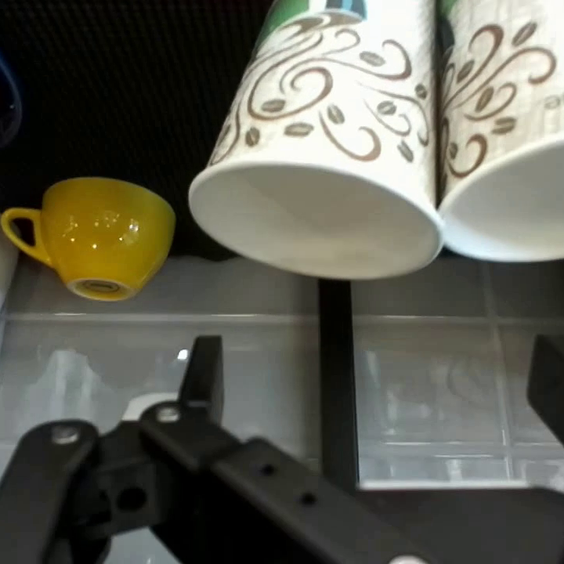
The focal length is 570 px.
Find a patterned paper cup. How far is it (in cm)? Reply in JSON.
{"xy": [323, 118], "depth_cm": 16.6}
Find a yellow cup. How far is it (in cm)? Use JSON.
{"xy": [107, 236], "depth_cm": 38.0}
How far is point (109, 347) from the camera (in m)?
0.47
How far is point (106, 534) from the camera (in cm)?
11.2
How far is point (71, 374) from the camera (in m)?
0.46
